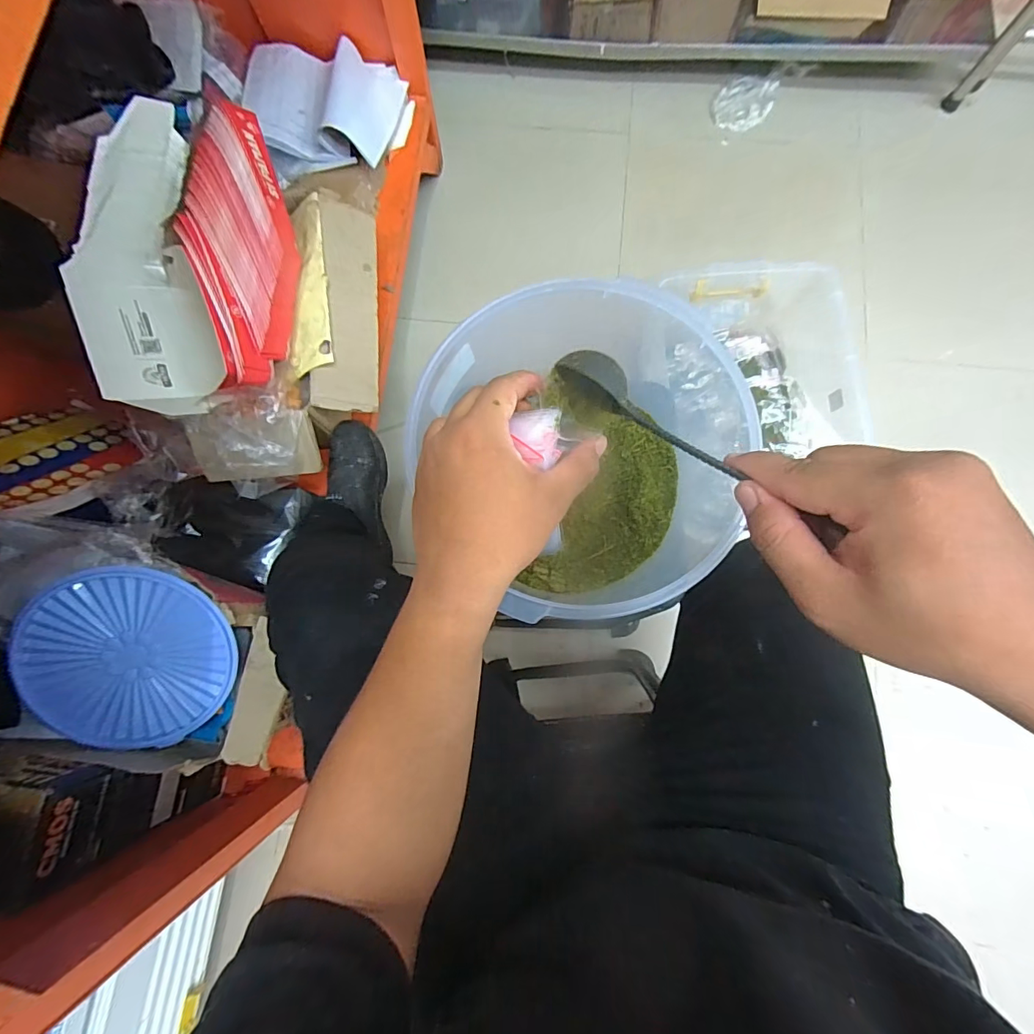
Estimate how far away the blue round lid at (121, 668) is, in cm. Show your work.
Edges: (5, 660), (238, 660)
True size ≈ 30.6 cm
Size in pixels = 238 - 5 = 233 px
Focal length ≈ 460 px
Distance = focal length * true size / size in pixels = 460 * 30.6 / 233 = 60.4 cm
